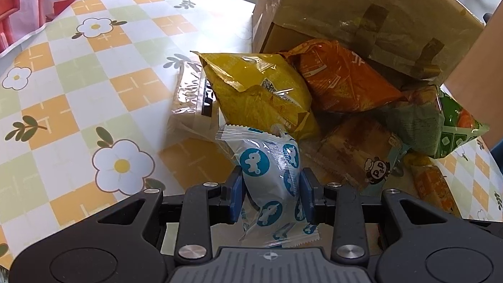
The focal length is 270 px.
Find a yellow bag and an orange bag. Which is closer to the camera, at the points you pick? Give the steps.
Yellow bag: pixel (259, 92), depth ≈ 20.2 cm
Orange bag: pixel (341, 81), depth ≈ 22.7 cm
Depths: 20.2 < 22.7
Answer: yellow bag
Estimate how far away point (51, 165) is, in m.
0.15
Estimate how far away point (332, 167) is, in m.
0.25
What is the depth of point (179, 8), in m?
0.37
